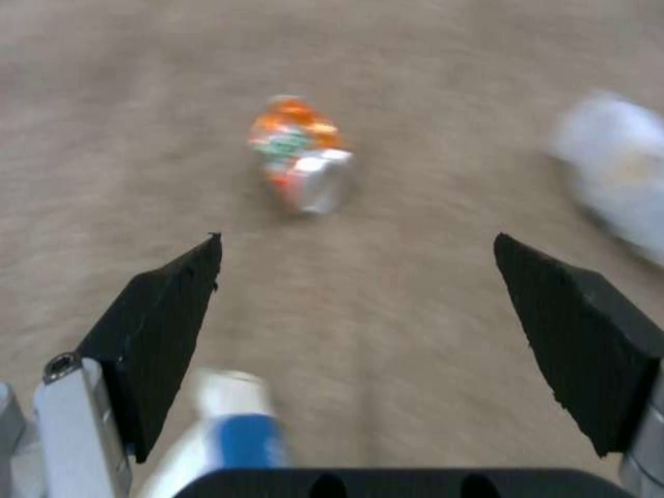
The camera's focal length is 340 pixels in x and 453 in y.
1. Along the viewing direction, how far away is the spot at (610, 469)? Round it.
~24 cm
2. Let me know the depth of the spot at (571, 339). Round it.
~9 cm
3. Any idea how far the spot at (610, 469) is from the spot at (180, 242)? Round it.
~39 cm
4. Between the spot at (602, 369) and the spot at (641, 328), what's the distance? Round it.
~1 cm
5. does the spot at (641, 328) sit closer to the lens than the spot at (531, 234) does
yes
